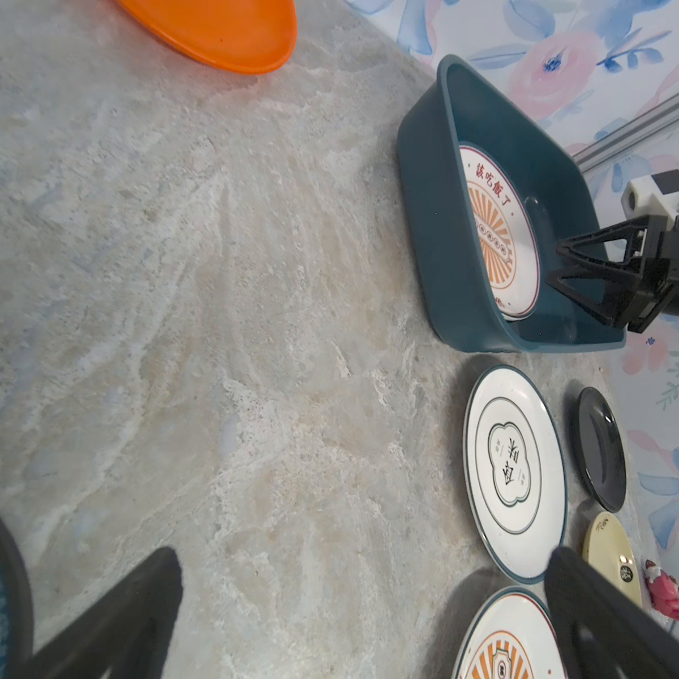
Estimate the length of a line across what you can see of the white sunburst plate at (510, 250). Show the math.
Real size: about 17.1 cm
Edge pixels: (488, 155), (524, 317)
Size in the image = sqrt((524 - 488)^2 + (317 - 155)^2) = 166 px
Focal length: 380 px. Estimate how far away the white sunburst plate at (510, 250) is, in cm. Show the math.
Depth = focal length * real size / size in the image = 380 * 17.1 / 166 = 39.1 cm
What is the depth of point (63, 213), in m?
0.172
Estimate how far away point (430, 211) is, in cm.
30.9
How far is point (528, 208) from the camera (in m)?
0.533
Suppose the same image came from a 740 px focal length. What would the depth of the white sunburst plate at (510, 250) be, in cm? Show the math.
Depth = focal length * real size / size in the image = 740 * 17.1 / 166 = 76.2 cm
